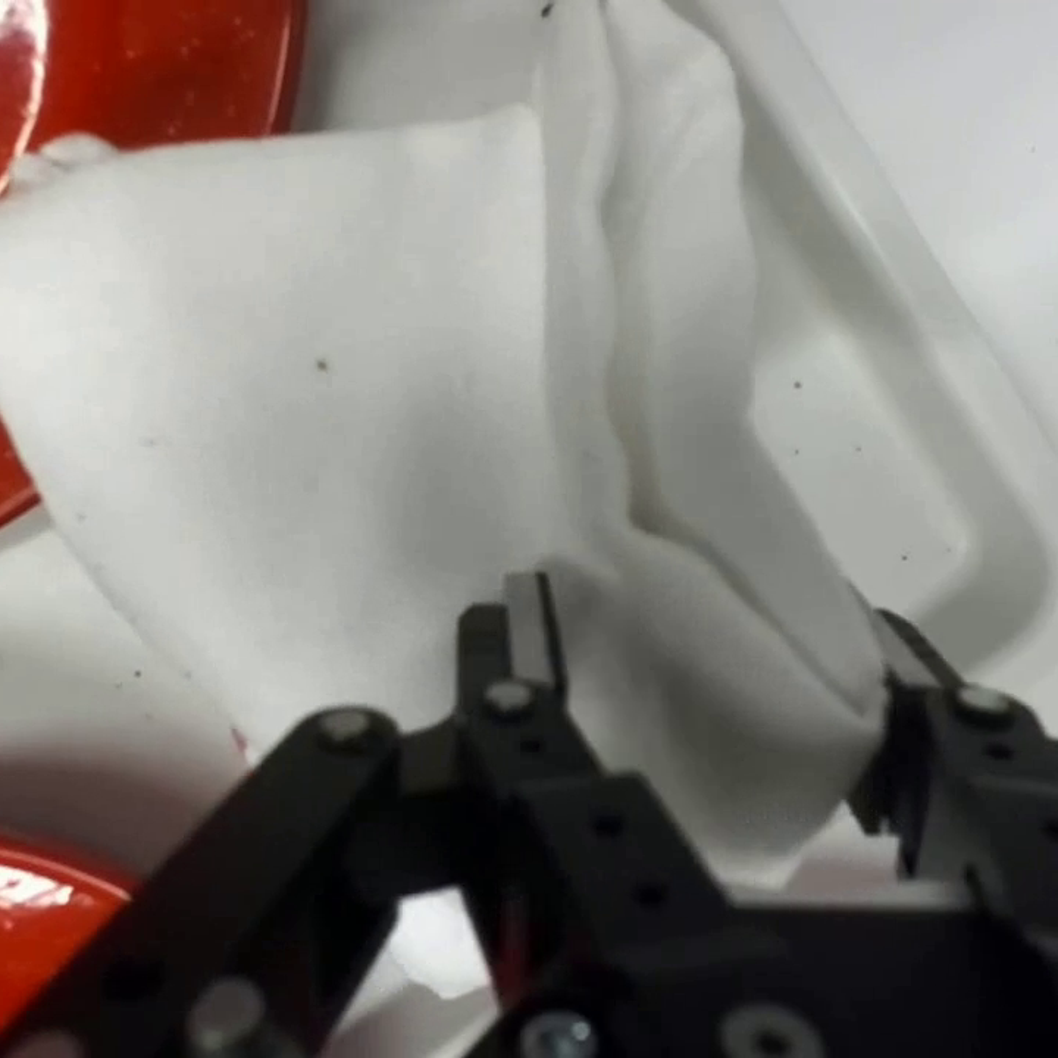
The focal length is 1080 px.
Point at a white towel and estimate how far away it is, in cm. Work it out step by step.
Pixel: (365, 350)
Endpoints: (84, 561), (748, 392)
Size in pixels = sqrt((748 - 84)**2 + (561 - 392)**2) = 685 px
True size ~ 10.3 cm
Depth = focal length * true size / size in pixels = 1080 * 10.3 / 685 = 16.2 cm
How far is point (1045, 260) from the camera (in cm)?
24.4
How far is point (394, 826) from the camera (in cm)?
11.3
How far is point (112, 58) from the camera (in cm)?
20.7
